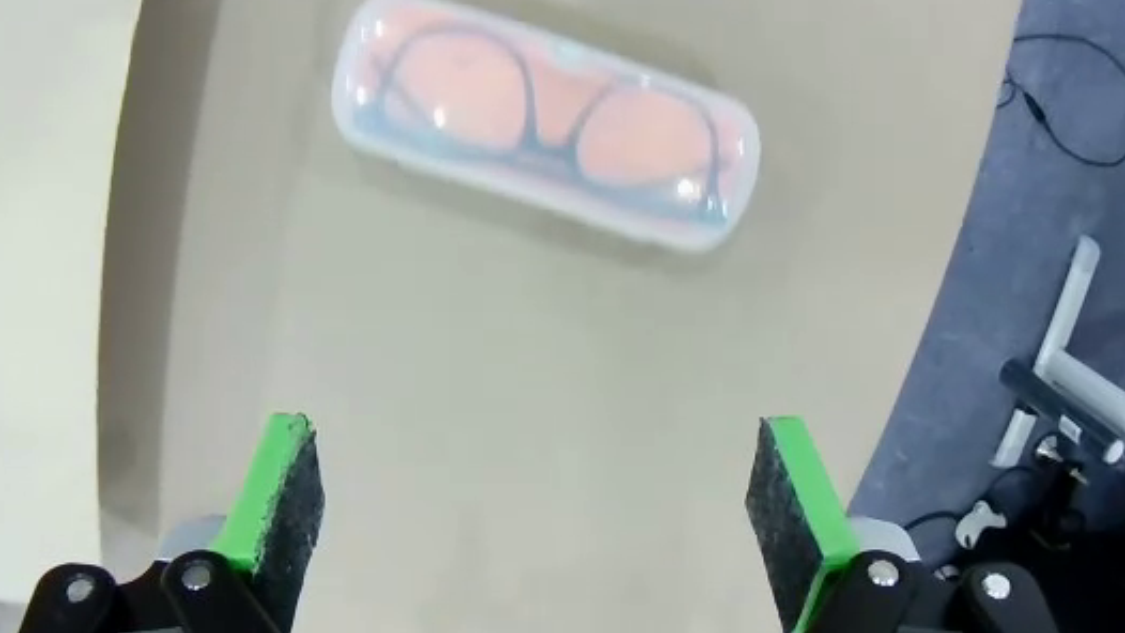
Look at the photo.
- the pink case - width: 6.4 centimeters
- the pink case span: 17.2 centimeters
